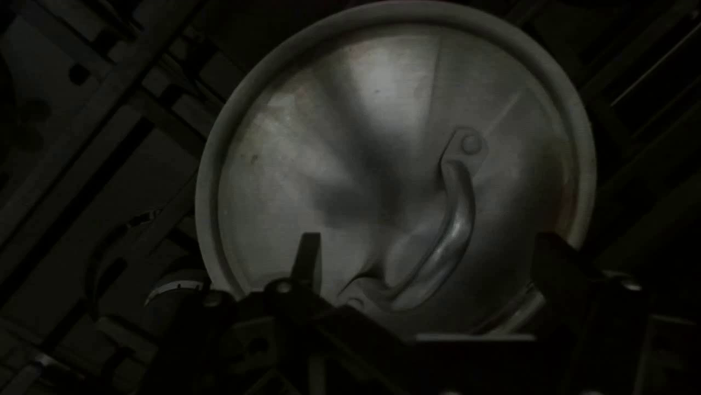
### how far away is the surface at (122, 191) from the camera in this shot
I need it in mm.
I'd estimate 225mm.

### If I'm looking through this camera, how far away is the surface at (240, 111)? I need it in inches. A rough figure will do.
7in.

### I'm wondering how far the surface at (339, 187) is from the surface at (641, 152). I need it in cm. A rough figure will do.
Somewhere around 16cm.

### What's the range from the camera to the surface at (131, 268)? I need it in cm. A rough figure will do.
Looks like 25cm.

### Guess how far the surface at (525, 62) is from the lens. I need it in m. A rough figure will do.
About 0.18m.

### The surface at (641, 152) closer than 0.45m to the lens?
Yes

